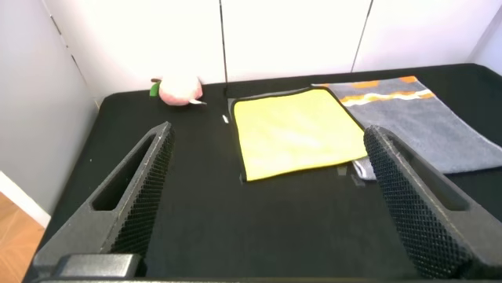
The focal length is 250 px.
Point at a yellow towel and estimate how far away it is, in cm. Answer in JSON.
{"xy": [300, 134], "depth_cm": 59.2}
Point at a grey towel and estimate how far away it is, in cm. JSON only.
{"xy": [393, 103], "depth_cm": 67.4}
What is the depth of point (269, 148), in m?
0.560
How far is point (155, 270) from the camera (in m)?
0.385
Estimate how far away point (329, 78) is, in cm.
78.2
